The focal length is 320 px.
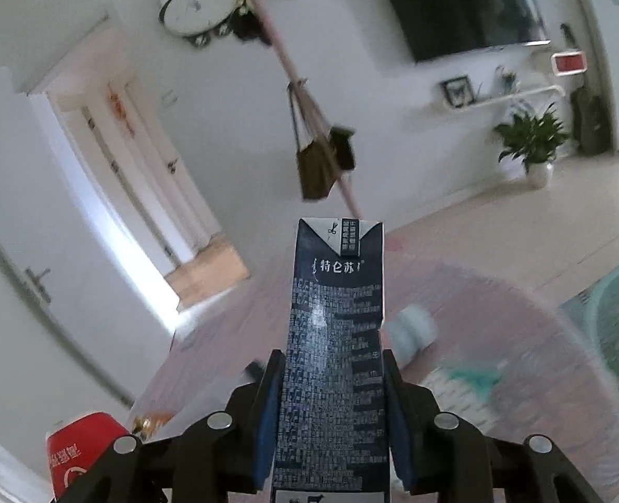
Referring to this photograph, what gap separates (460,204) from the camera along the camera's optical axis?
1.807 meters

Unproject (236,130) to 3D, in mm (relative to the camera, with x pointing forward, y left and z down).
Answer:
(1546, 379, -623)

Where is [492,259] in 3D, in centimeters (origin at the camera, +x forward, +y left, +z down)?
(131.5, -84.1, 2.2)

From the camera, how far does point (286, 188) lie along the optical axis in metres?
1.708

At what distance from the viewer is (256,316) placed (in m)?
0.428

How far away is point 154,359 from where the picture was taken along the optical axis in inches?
67.24

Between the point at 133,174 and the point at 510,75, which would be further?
the point at 133,174

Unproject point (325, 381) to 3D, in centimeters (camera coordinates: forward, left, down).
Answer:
(9.7, -0.5, 4.2)

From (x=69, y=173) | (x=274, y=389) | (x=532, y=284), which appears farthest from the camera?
(x=69, y=173)

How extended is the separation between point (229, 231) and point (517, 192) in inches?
68.57

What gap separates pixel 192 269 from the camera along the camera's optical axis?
2.979m

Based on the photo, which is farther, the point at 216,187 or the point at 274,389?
the point at 216,187

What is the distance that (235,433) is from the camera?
71 millimetres

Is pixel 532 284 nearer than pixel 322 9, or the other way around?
pixel 532 284

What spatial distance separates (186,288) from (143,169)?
1.256 metres

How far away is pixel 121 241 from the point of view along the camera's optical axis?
6.494 feet

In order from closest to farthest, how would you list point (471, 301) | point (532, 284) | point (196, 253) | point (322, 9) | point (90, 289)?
point (471, 301) < point (532, 284) < point (322, 9) < point (90, 289) < point (196, 253)

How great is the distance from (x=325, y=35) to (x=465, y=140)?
3.252 feet

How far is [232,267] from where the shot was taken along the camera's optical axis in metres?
2.541

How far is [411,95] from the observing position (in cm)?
153.0

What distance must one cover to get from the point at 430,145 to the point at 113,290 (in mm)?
2009

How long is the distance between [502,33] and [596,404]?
2049 millimetres

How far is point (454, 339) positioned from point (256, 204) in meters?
1.571
